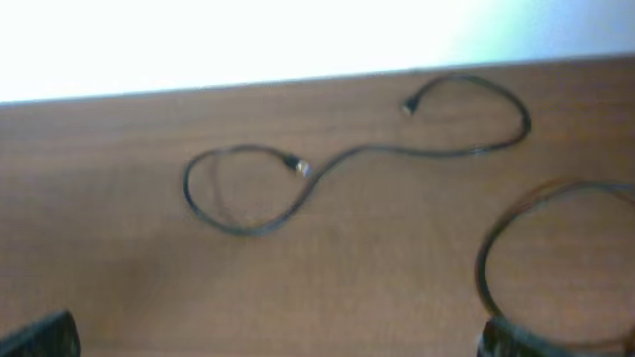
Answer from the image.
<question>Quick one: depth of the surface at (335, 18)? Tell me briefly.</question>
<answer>Roughly 53.8 centimeters.</answer>
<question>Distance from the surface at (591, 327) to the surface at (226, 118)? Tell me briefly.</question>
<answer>About 45.7 centimeters, straight-line.</answer>
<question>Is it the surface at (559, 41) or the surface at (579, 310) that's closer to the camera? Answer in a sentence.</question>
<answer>The surface at (579, 310) is closer.</answer>
